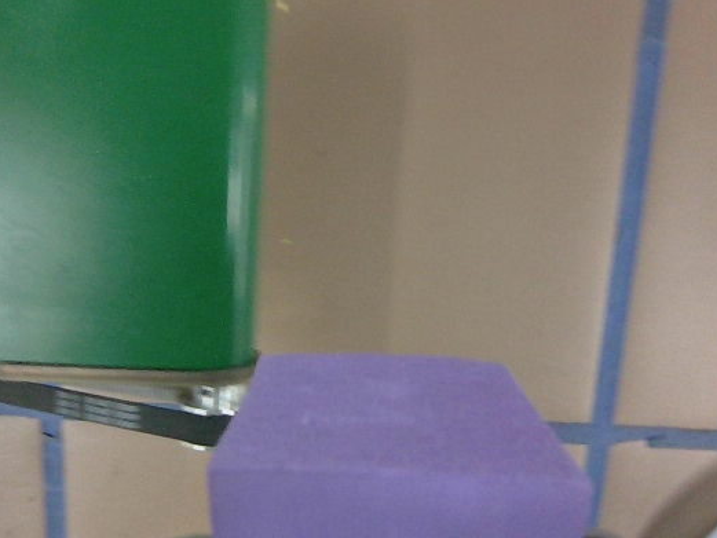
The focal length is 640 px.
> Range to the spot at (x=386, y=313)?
Maybe 26.8 cm.
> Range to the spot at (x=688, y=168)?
Maybe 25.8 cm.
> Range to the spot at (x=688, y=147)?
Maybe 25.6 cm.
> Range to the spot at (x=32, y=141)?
Maybe 18.5 cm.
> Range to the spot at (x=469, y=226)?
Maybe 26.0 cm.
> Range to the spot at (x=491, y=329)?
Maybe 27.0 cm.
